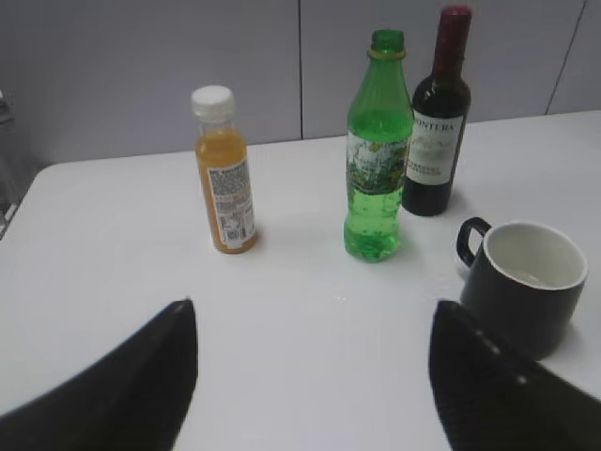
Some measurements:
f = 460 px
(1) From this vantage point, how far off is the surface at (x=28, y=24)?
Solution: 55.4 centimetres.
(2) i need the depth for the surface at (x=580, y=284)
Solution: Approximately 36.1 centimetres.
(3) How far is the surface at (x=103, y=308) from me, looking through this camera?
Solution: Somewhere near 46.0 centimetres.
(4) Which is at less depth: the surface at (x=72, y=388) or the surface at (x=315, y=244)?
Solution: Should be the surface at (x=72, y=388).
